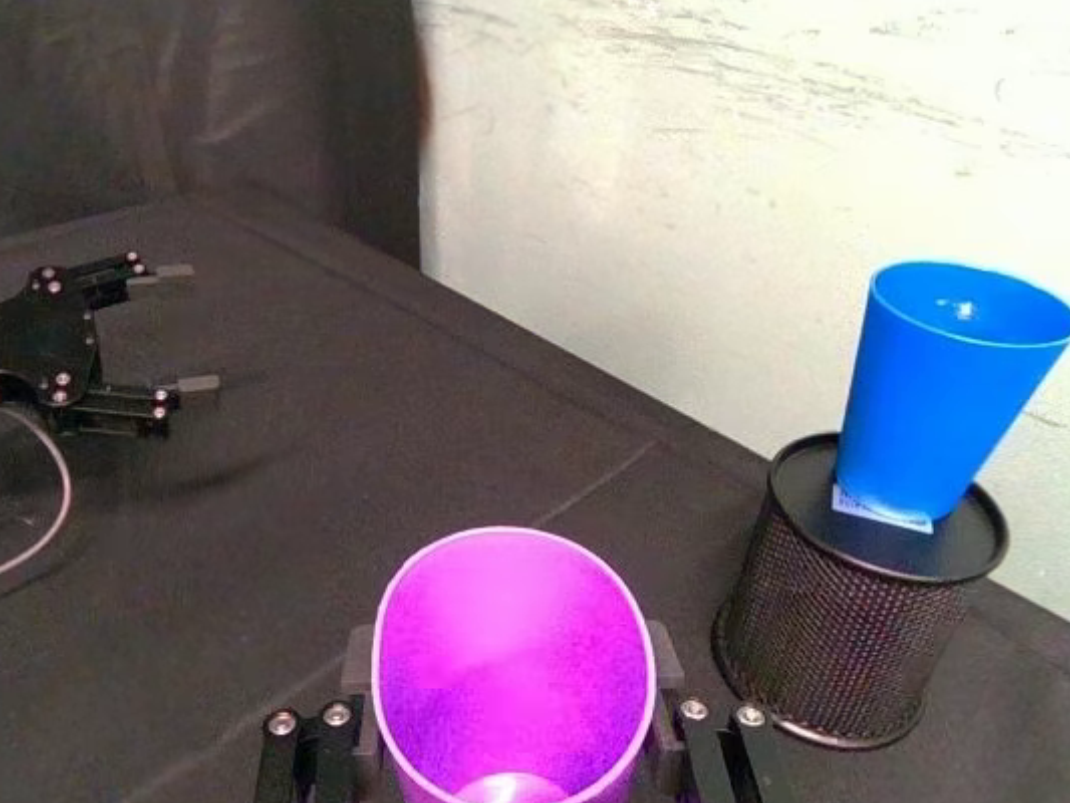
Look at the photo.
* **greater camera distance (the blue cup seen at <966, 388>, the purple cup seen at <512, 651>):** The blue cup
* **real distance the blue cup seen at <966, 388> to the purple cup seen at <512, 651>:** 0.181 m
